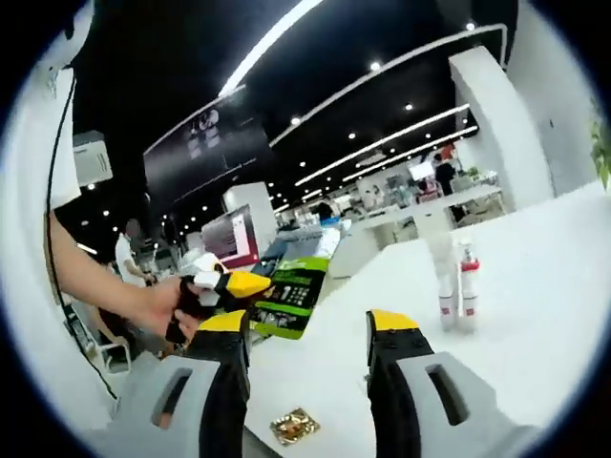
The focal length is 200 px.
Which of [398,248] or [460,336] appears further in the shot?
[398,248]

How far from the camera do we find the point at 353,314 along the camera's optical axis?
1.734ft

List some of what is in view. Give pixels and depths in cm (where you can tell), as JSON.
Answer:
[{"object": "bottles", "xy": [454, 281], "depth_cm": 28.5}, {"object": "gold packet", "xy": [292, 426]}]

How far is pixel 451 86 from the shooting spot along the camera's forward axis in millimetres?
2510

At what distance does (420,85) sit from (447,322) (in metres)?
3.995

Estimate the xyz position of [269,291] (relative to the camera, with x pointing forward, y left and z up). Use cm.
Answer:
(20.3, 4.0, -6.9)

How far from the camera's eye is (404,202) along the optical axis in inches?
198.00

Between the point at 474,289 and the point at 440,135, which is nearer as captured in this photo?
the point at 474,289

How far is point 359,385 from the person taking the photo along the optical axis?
0.839 feet

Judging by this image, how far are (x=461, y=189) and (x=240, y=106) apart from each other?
3.950 metres

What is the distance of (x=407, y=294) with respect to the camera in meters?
0.519

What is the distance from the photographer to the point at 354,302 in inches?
23.66

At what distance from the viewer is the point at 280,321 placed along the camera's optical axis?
0.174 m

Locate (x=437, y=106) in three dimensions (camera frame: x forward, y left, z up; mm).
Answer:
(3298, -2975, 2730)

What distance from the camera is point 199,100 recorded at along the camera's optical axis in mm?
1864

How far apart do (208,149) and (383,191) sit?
5292mm

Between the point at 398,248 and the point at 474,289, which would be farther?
the point at 398,248

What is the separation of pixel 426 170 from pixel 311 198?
3.172 m
